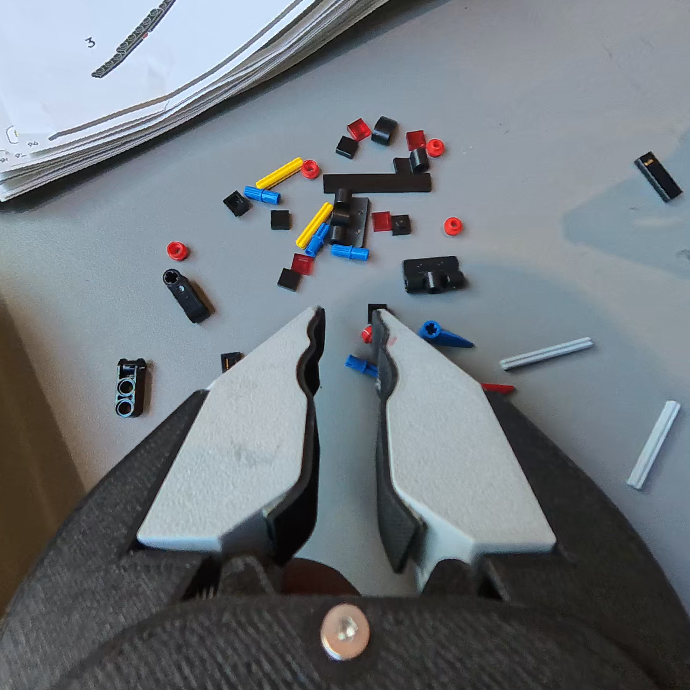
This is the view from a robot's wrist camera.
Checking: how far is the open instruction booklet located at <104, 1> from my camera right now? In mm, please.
185 mm
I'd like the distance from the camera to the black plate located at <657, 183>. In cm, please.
18.1 cm
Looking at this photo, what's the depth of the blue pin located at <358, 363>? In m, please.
0.161 m
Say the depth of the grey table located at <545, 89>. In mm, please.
193 mm
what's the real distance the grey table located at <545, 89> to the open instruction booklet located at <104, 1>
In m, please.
0.207 m
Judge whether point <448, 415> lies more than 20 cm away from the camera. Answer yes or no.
No
